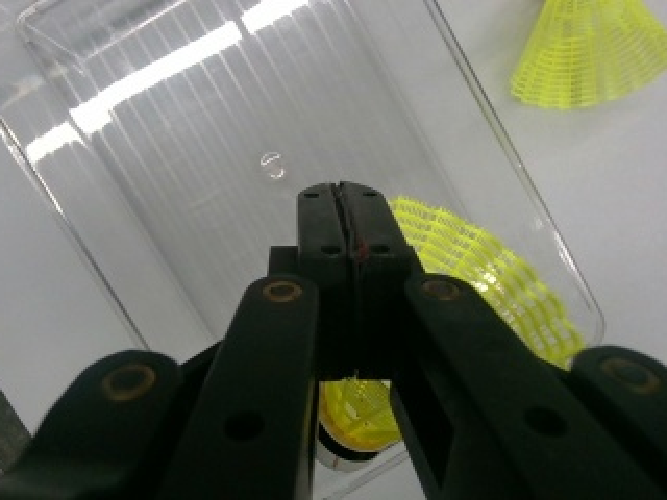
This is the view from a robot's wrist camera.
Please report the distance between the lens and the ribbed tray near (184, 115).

22.7cm

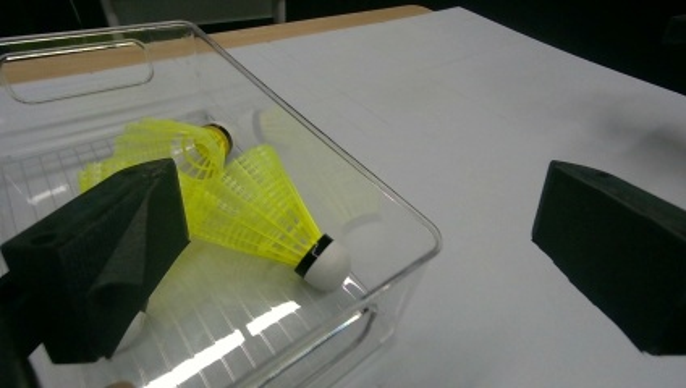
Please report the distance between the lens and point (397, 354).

17.7cm

